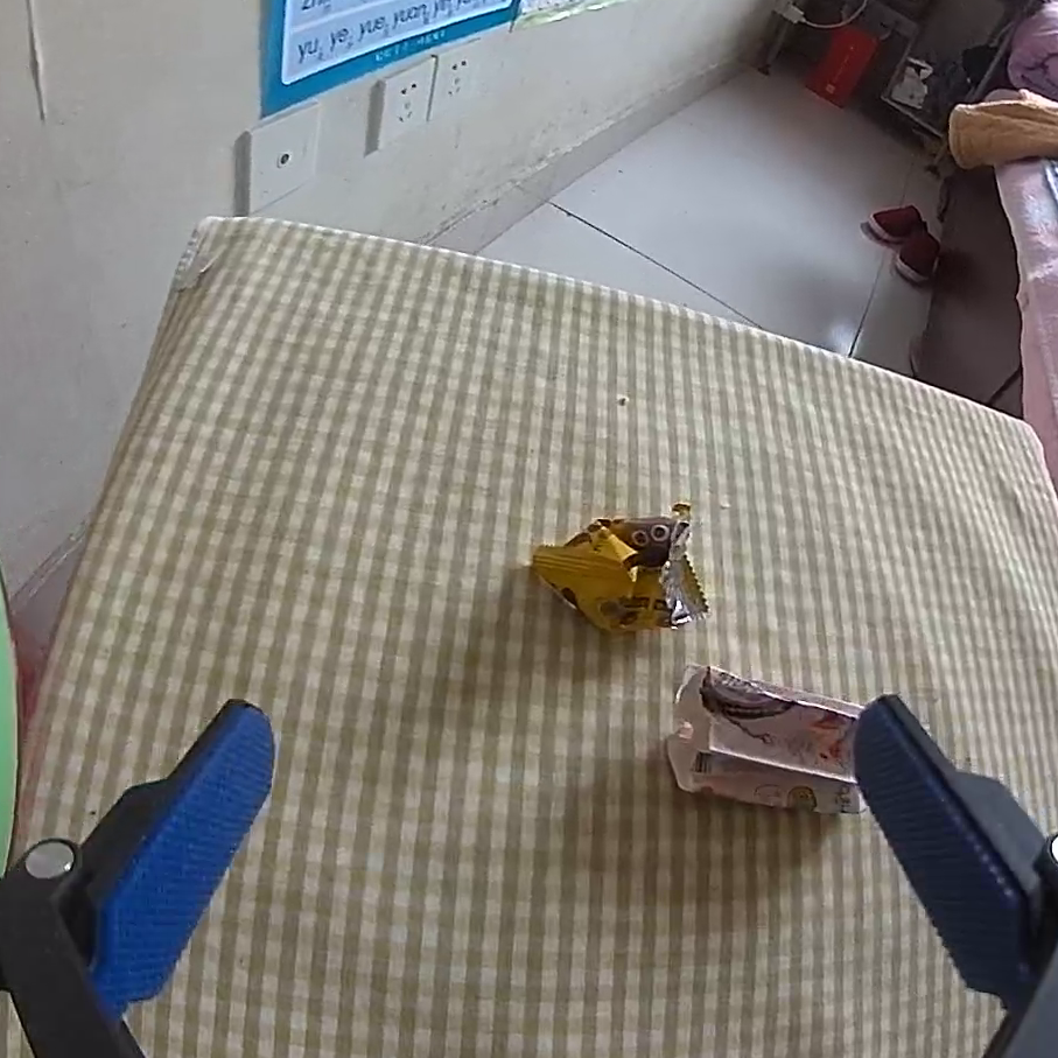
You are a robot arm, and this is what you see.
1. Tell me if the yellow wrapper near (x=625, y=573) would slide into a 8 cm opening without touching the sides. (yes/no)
Yes.
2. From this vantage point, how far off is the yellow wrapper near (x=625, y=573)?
0.252 m.
